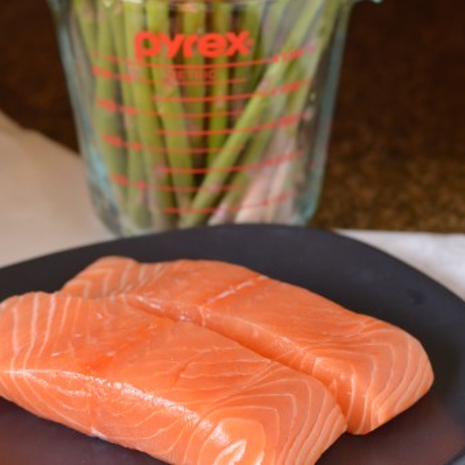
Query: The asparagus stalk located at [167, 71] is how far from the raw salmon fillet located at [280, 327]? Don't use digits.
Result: fifteen centimetres
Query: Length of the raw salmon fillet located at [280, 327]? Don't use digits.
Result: fifteen centimetres
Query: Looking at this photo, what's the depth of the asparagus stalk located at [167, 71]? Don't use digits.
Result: eighty-nine centimetres
